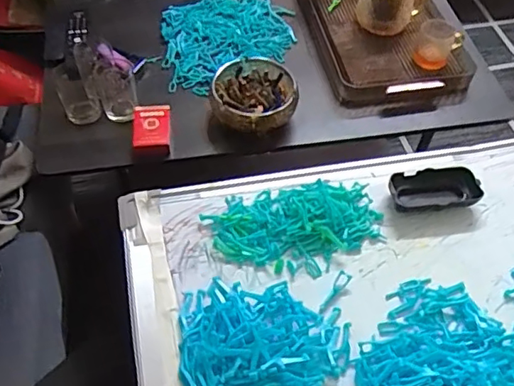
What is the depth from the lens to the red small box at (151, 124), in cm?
87.6
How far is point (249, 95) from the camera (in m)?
0.86
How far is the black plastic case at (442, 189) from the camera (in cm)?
66.0
